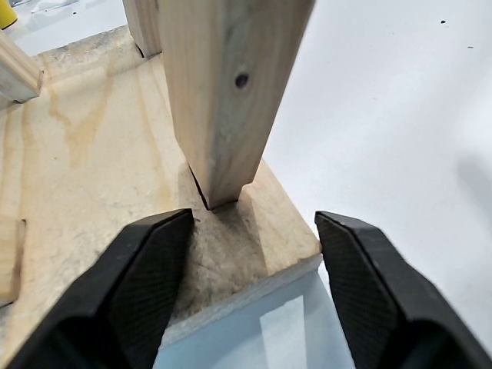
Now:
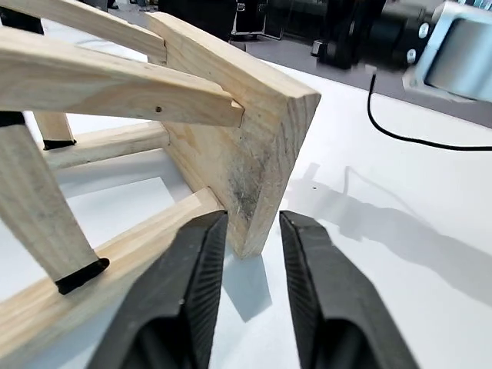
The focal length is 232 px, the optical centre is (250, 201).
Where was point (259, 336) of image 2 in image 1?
out of view
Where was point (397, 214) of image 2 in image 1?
out of view
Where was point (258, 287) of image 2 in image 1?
out of view
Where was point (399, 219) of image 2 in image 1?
out of view
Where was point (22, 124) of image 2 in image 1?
moved
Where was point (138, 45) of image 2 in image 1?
out of view
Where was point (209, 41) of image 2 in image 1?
out of view
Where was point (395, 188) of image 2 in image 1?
out of view
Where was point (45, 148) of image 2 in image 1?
out of view
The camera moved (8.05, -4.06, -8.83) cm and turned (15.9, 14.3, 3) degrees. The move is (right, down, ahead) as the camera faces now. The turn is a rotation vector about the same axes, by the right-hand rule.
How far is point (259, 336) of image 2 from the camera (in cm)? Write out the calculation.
Same point in image 1: out of view, so can't triangulate
Depth by eye ≈ 15.9 cm
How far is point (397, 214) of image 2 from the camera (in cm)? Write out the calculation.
Same point in image 1: out of view, so can't triangulate
Depth by eye ≈ 26.4 cm
